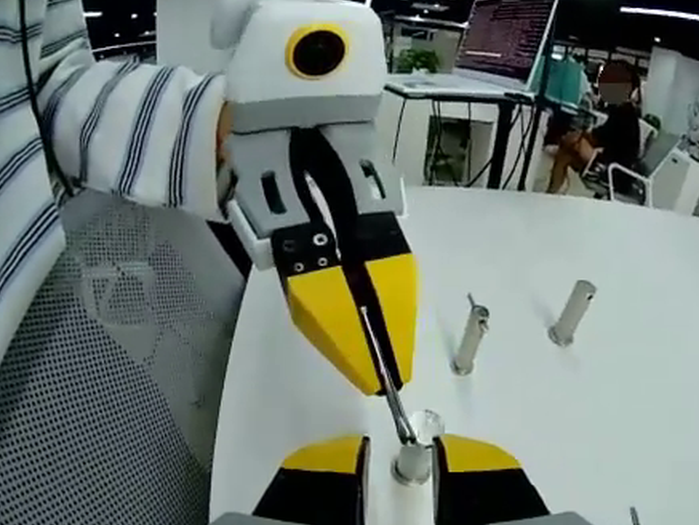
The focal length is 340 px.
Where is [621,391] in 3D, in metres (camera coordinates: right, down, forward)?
(0.235, 0.109, 0.209)

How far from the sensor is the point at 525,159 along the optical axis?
66.22 inches

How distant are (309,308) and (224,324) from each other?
0.224m

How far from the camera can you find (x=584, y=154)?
1.617 metres

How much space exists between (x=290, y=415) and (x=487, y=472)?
172 mm

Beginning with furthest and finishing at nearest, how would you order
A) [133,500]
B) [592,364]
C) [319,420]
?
[592,364] > [319,420] > [133,500]

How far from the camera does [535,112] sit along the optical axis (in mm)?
1511

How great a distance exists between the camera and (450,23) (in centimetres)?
414.8

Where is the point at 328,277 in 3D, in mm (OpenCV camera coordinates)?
(-7, 5, 116)

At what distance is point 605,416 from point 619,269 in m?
0.265

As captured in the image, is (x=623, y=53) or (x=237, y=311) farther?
(x=623, y=53)

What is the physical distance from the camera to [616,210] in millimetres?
534

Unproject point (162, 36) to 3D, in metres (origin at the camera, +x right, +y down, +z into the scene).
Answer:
(-0.740, -0.877, 0.938)

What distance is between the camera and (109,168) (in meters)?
0.183

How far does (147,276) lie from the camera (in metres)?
0.230

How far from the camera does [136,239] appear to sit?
0.228 meters

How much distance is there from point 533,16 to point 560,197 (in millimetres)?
372

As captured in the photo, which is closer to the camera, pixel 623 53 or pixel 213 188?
pixel 213 188

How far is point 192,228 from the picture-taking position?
0.972 ft

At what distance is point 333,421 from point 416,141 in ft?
5.577

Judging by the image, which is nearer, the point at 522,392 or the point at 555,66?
the point at 522,392

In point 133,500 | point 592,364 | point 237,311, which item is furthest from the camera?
point 237,311

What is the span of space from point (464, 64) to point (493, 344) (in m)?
0.732
